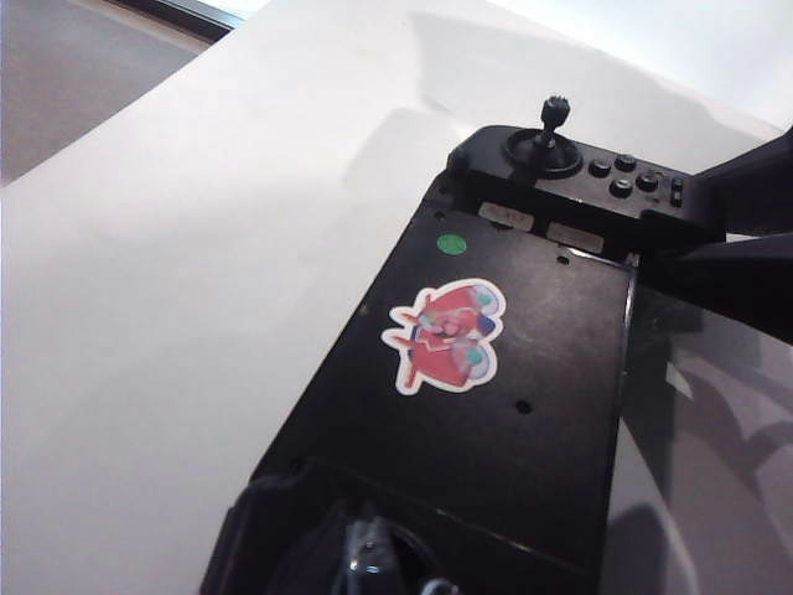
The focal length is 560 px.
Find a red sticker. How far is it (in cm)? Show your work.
Pixel: (450, 327)
Edges: (383, 339), (498, 334)
Size in pixels = √((498 − 383)² + (339 − 334)²) = 115 px
Actual size ≈ 3.5 cm
Distance = focal length × actual size / size in pixels = 560 × 3.5 / 115 = 17.0 cm
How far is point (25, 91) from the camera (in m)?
1.266
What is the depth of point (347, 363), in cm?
15.3
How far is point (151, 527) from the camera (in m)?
0.140
